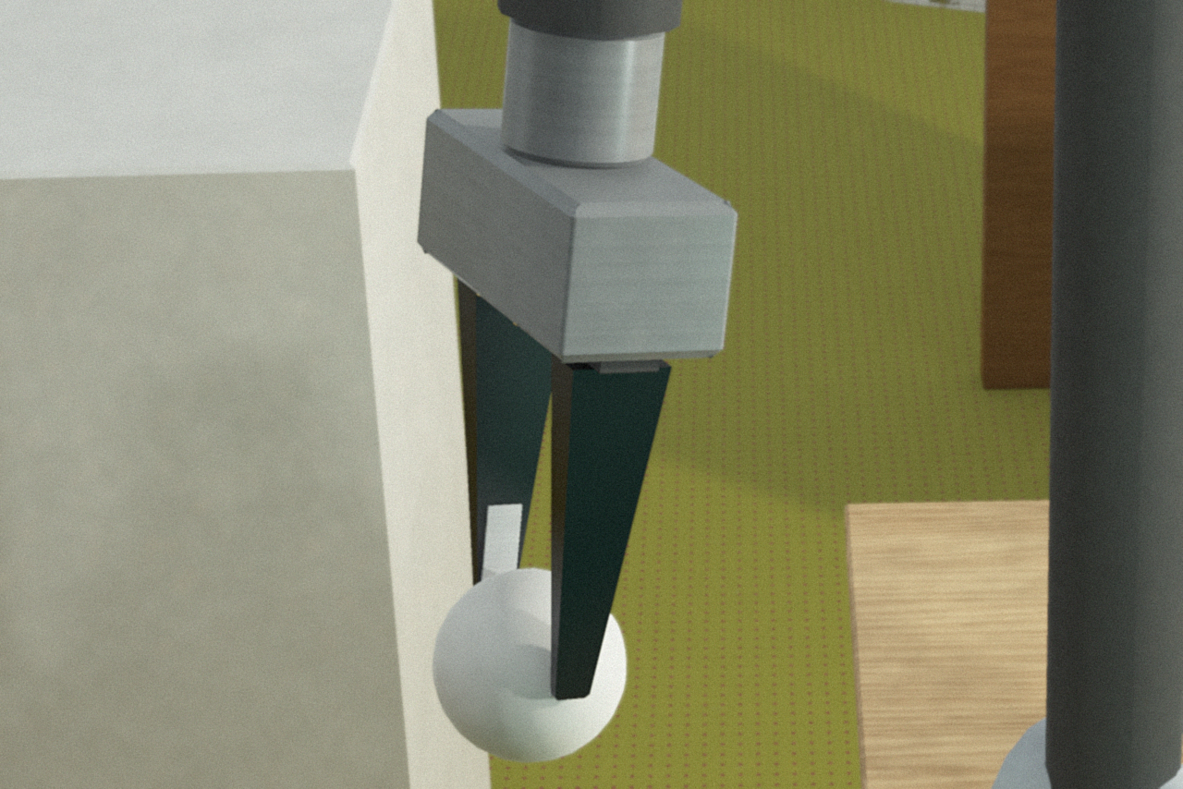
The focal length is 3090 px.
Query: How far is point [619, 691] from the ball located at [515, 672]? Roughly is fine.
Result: 4 centimeters
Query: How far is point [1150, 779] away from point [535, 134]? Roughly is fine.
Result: 50 centimeters
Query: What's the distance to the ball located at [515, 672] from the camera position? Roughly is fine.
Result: 103 centimeters
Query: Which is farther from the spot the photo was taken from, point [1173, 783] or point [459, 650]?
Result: point [1173, 783]
